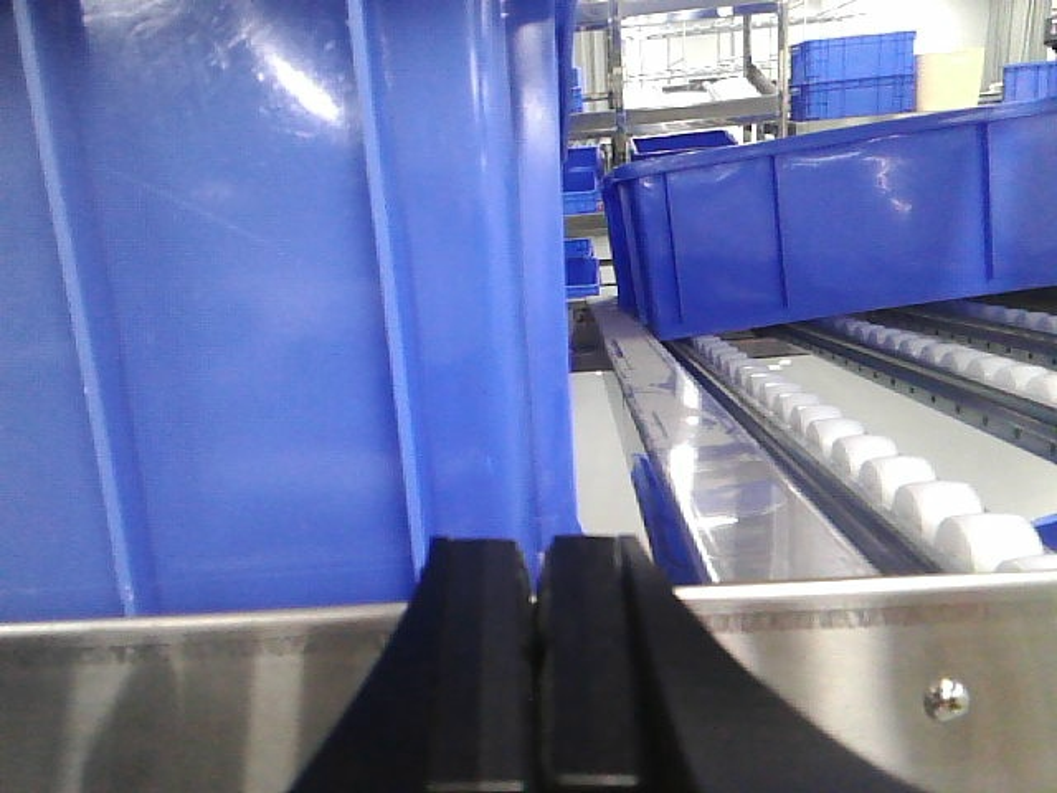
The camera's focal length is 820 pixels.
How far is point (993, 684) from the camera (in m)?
0.167
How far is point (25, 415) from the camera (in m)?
0.174
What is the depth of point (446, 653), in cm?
8.7
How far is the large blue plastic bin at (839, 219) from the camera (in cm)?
72.5
